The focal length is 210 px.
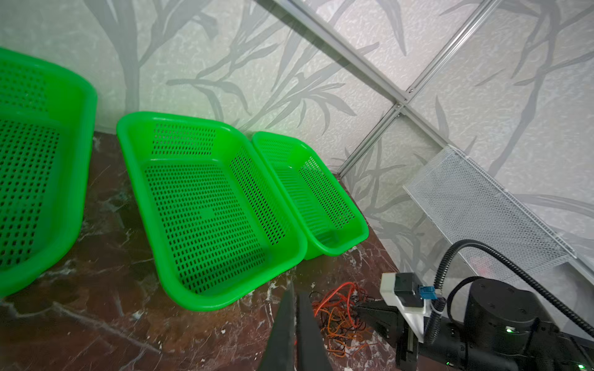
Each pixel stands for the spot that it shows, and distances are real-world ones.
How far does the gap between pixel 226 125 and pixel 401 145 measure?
0.66m

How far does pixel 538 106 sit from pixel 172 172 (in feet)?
3.13

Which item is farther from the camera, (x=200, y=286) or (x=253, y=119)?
(x=253, y=119)

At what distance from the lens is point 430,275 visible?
2.370 ft

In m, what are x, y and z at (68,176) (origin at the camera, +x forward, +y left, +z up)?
(0.283, 0.310, 0.011)

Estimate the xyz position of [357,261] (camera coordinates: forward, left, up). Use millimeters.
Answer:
(635, -187, -219)

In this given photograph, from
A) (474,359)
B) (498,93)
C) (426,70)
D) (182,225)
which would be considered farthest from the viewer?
(426,70)

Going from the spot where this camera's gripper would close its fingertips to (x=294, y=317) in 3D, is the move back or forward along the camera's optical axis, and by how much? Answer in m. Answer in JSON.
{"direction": "back", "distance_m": 0.018}

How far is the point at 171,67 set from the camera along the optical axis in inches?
17.58

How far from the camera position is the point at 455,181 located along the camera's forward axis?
2.057 feet

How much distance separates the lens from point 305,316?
2.97 inches

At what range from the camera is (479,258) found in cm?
55.9

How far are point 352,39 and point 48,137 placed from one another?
69.2cm

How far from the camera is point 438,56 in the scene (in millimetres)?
727

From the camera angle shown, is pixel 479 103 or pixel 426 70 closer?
pixel 479 103

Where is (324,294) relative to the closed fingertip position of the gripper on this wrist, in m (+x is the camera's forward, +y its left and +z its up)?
(0.395, -0.069, -0.190)

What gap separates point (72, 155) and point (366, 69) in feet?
2.21

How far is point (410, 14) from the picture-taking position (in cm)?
58.1

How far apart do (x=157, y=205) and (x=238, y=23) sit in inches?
15.24

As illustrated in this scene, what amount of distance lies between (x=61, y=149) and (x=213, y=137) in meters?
0.27

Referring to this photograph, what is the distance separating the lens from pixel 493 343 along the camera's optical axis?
0.809 ft

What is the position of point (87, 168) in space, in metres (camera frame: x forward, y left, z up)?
(0.281, 0.282, 0.021)

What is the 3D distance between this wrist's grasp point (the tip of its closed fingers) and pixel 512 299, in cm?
30.5

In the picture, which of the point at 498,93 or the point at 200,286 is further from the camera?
the point at 498,93

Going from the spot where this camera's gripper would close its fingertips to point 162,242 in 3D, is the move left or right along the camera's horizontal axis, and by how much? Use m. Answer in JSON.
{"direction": "left", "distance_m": 0.176}

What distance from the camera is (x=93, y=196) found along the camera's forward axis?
1.157 ft

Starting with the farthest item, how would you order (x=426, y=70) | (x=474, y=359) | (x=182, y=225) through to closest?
(x=426, y=70), (x=182, y=225), (x=474, y=359)
